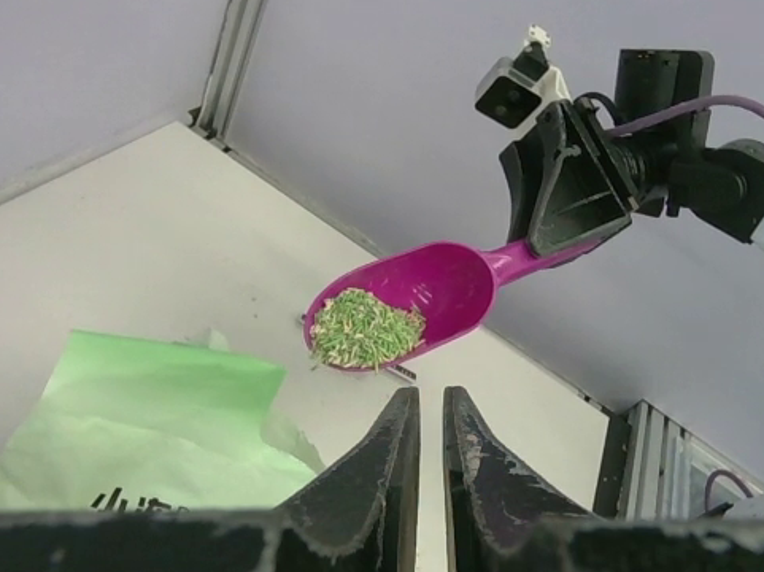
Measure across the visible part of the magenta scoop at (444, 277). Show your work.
Physical span ≈ 5.7 cm
Endpoints: (431, 243), (466, 332)
Span in pixels = √((466 - 431)² + (332 - 243)²) = 96 px
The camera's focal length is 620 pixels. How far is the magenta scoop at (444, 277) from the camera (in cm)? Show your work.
Depth = focal length · physical span / span in pixels = 620 · 5.7 / 96 = 36.8 cm
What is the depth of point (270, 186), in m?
0.815
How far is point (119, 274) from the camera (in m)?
0.619
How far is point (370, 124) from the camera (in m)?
0.807
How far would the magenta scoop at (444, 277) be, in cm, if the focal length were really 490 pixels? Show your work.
Depth = focal length · physical span / span in pixels = 490 · 5.7 / 96 = 29.1 cm
